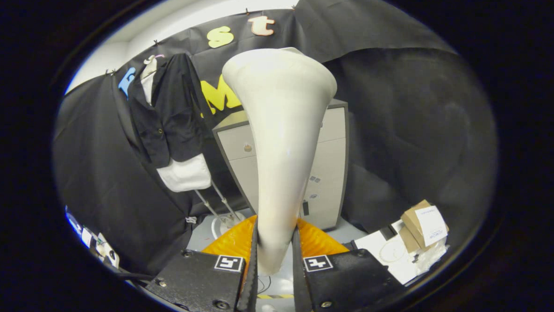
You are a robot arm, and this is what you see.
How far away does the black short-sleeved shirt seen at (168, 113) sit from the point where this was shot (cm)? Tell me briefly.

It's roughly 21.8 centimetres from the lens.

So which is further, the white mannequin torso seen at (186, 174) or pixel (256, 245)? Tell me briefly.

Farther: the white mannequin torso seen at (186, 174)

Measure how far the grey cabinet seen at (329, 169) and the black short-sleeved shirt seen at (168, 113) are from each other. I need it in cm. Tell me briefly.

Looks like 33.3 centimetres.

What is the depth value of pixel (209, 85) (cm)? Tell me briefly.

Roughly 35.3 centimetres.

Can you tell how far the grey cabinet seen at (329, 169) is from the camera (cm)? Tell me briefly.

It's 27.2 centimetres away.

